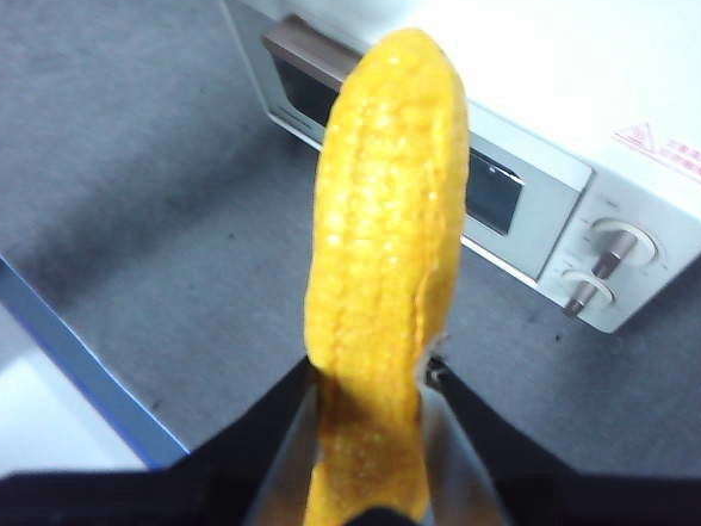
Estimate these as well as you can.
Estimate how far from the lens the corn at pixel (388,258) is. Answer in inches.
4.2 inches
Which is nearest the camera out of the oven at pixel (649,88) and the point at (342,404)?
the point at (342,404)
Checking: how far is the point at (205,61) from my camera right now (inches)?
23.3 inches
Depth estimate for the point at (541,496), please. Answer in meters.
0.063 meters
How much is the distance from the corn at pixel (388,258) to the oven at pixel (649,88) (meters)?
0.239 meters
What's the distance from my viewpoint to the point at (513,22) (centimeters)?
30.1 centimeters
